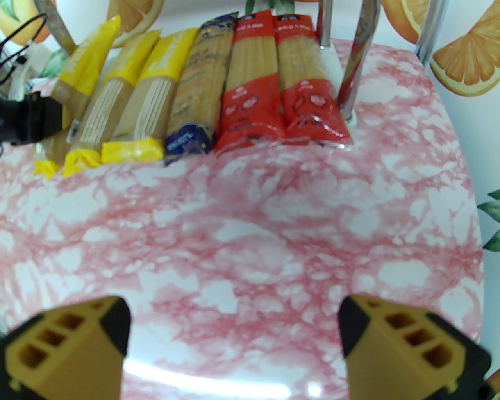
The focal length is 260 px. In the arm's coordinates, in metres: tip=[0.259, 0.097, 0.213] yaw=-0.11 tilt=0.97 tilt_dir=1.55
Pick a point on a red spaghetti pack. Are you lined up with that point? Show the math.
Red spaghetti pack: pixel (250, 113)
Spot straight below the gripper: (260, 316)
Gap right in the image ≈ 0.003 m
Gap up in the image ≈ 0.189 m
Image right, in the arm's axes = (cos(yaw), sin(yaw)) = (cos(-0.11), sin(-0.11)) = (0.994, -0.110)
Image up, in the arm's axes = (-sin(yaw), cos(yaw)) = (0.110, 0.994)
Move = gap right × image right + gap up × image up = 0.003 × (0.994, -0.110) + 0.189 × (0.110, 0.994) = (0.024, 0.188) m
Goal = tip + move = (0.259, 0.097) + (0.024, 0.188) = (0.283, 0.285) m
Distance to move = √(0.024² + 0.188²) = 0.190 m
Lined up (within 0.02 m)? 0.190 ≥ 0.02, so no
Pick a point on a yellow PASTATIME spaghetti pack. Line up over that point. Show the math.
Yellow PASTATIME spaghetti pack: pixel (138, 138)
Spot straight below the gripper: (260, 316)
Gap right in the image ≈ -0.126 m
Gap up in the image ≈ 0.183 m
Image right, in the arm's axes = (cos(yaw), sin(yaw)) = (cos(-0.11), sin(-0.11)) = (0.994, -0.110)
Image up, in the arm's axes = (-sin(yaw), cos(yaw)) = (0.110, 0.994)
Move = gap right × image right + gap up × image up = -0.126 × (0.994, -0.110) + 0.183 × (0.110, 0.994) = (-0.105, 0.196) m
Goal = tip + move = (0.259, 0.097) + (-0.105, 0.196) = (0.154, 0.293) m
Distance to move = √((-0.105)² + 0.196²) = 0.222 m
Already lined up (within 0.02 m)? 0.222 ≥ 0.02, so no
